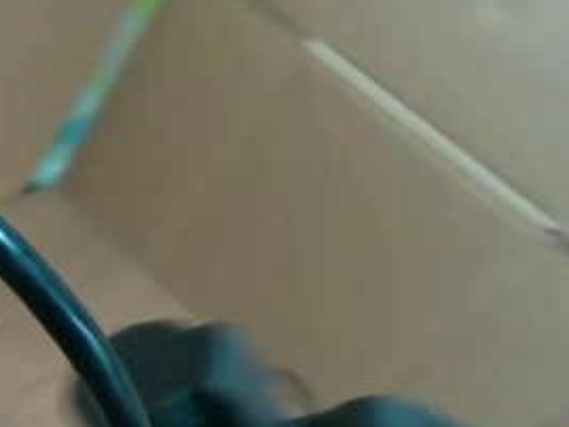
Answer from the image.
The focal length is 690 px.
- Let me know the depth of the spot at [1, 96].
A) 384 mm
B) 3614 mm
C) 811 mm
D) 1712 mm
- C
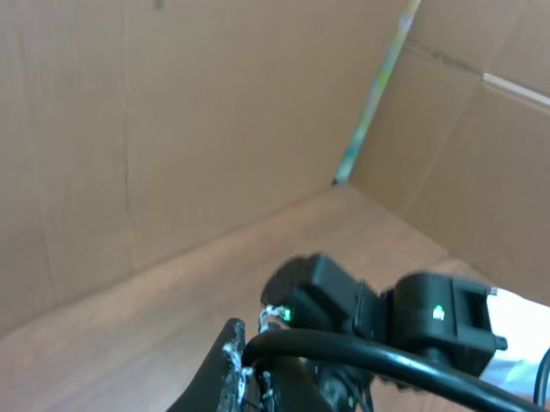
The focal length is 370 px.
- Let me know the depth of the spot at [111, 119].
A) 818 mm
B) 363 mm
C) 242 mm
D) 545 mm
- D
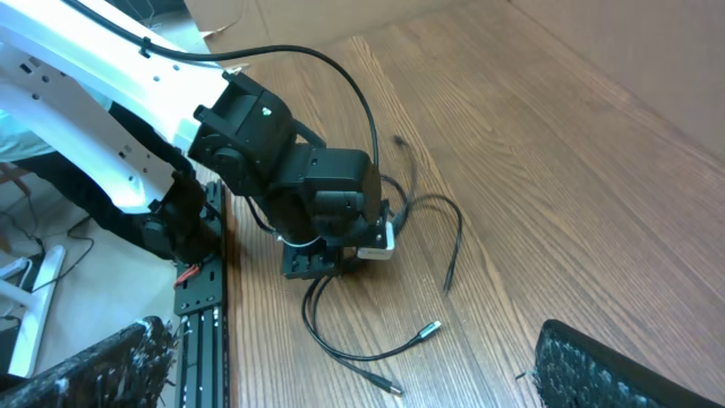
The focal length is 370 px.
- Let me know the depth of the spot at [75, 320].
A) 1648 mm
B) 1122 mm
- A
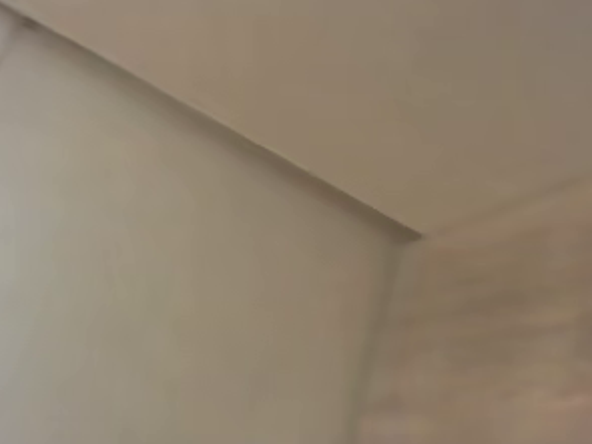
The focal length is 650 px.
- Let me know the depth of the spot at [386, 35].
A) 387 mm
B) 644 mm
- B
